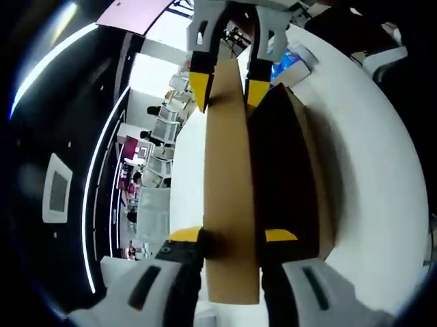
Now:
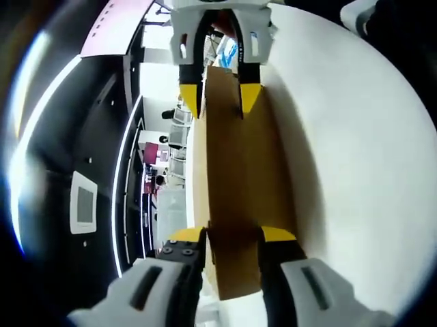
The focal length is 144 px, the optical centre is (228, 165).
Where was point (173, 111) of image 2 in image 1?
[159, 107]
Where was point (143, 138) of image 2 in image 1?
[122, 131]
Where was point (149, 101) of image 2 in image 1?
[135, 94]
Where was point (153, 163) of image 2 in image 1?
[131, 159]
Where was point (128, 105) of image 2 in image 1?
[115, 94]
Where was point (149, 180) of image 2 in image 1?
[125, 176]
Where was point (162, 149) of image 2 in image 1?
[141, 146]
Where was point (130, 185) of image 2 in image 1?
[103, 178]
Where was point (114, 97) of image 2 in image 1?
[104, 82]
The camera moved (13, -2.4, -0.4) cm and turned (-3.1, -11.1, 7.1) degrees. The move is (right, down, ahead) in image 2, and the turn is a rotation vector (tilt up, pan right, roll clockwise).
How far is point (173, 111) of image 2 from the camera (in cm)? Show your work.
Same point in image 1: (159, 107)
Lens distortion: too large to triangulate
Depth ≈ 327.3 cm
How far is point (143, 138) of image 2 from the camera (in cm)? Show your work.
Same point in image 1: (122, 131)
Lens distortion: too large to triangulate
Depth ≈ 502.0 cm
